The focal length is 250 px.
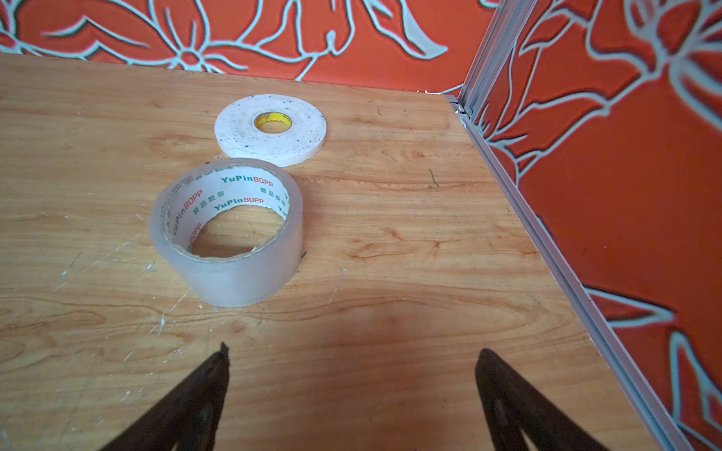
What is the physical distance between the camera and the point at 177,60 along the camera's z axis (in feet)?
1.33

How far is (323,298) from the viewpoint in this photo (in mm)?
190

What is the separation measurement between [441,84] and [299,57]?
26.4 cm

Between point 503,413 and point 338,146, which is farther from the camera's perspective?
point 338,146

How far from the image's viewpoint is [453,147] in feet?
1.14

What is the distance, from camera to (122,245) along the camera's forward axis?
7.59 inches

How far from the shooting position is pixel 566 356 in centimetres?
19.1

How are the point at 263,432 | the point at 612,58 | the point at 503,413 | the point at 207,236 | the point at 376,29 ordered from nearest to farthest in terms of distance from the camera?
the point at 503,413 → the point at 263,432 → the point at 207,236 → the point at 612,58 → the point at 376,29

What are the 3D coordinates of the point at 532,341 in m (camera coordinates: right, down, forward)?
(0.138, 0.087, 0.194)

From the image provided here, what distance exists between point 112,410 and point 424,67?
0.54 metres

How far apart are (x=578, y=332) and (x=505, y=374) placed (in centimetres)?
19.0

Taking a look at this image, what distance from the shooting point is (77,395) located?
0.14 metres

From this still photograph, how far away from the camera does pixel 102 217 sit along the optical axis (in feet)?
0.67

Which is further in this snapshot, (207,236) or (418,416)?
(207,236)

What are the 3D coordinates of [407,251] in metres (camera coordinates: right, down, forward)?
(0.049, 0.027, 0.227)

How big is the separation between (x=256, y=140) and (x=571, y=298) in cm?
36.0

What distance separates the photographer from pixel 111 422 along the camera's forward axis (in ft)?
0.44
